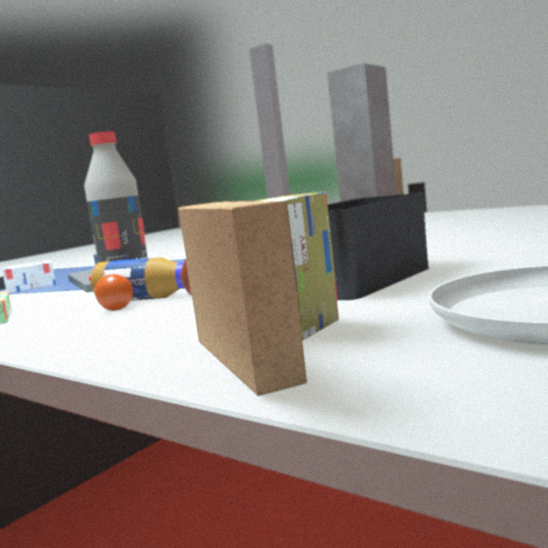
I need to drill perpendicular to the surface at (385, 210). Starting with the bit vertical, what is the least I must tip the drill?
90 deg

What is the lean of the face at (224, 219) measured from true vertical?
0 deg

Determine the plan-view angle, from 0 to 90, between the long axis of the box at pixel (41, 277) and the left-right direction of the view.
24 deg

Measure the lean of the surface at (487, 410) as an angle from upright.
90 deg

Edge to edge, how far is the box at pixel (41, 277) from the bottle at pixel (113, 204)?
15.8 cm

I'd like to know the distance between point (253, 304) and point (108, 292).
31.8 cm

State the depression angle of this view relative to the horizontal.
9 deg

